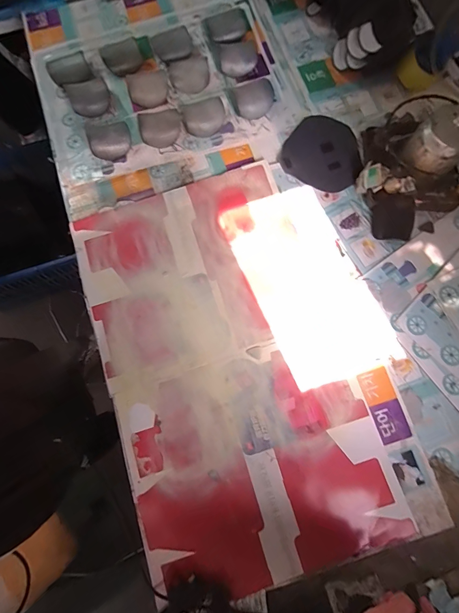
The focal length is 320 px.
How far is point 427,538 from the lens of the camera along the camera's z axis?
0.572m

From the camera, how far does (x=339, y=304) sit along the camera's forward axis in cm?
68.0

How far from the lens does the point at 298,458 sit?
23.55 inches

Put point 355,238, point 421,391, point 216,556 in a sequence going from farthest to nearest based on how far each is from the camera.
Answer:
point 355,238, point 421,391, point 216,556

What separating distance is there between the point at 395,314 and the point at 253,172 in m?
0.437

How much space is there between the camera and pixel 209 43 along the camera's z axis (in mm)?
829

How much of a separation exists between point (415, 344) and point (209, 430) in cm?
44.5

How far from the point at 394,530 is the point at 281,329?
16.06 inches

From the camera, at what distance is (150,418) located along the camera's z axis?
61.3cm

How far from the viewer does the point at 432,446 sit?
1.994 ft

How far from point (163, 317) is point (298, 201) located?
15.39 inches

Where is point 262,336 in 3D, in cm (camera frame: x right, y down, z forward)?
(6.7, 6.0, 64.8)

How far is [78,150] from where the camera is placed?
29.71 inches

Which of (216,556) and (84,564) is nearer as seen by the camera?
(216,556)

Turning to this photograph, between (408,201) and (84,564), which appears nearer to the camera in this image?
(408,201)

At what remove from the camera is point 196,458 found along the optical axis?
0.593 meters

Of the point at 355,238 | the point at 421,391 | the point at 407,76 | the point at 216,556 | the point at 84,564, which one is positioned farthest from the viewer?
the point at 84,564

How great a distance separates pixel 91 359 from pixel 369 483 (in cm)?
112.9

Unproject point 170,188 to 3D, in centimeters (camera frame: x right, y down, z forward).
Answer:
(-13.4, -26.8, 73.1)

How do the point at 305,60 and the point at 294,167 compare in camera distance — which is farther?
the point at 305,60

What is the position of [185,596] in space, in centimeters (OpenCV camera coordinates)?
(-7.5, 49.3, 54.5)

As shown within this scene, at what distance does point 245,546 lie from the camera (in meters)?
0.565

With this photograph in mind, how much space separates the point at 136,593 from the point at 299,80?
156.3 cm
